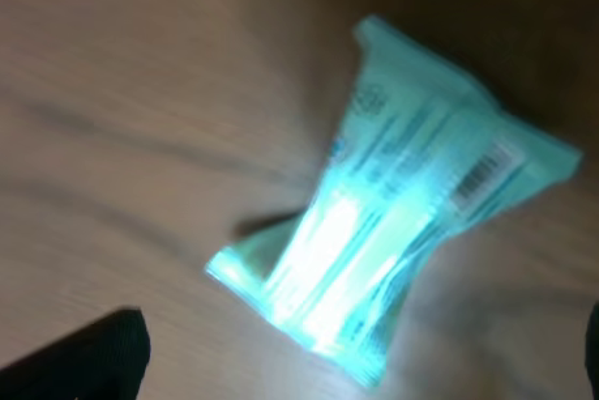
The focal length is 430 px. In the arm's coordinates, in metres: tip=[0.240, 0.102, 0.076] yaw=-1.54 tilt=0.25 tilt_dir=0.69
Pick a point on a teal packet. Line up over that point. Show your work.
Teal packet: pixel (439, 161)
Going straight down, the gripper lands at: (368, 243)
Error right in the image ≈ 0.022 m
Error up in the image ≈ 0.029 m
Image right, in the arm's axes = (cos(yaw), sin(yaw)) = (cos(-1.54), sin(-1.54)) = (0.031, -1.000)
Image up, in the arm's axes = (-sin(yaw), cos(yaw)) = (1.000, 0.031)
Move = error right · image right + error up · image up = 0.022 · (0.031, -1.000) + 0.029 · (1.000, 0.031) = (0.030, -0.021) m
Goal = tip + move = (0.240, 0.102) + (0.030, -0.021) = (0.270, 0.081) m
Distance to move = √(0.030² + (-0.021)²) = 0.037 m
Lined up already (within 0.02 m)? 0.037 ≥ 0.02, so no
